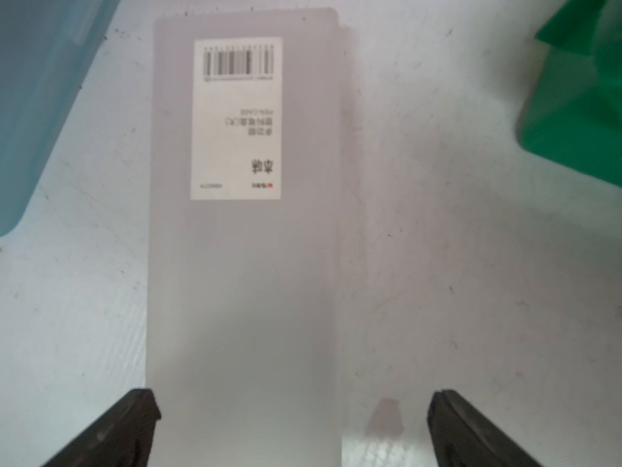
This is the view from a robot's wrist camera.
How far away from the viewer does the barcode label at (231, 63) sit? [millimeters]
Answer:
111 mm
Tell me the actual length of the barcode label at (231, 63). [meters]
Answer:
0.028 m
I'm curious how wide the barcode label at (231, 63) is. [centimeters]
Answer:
1.3 cm
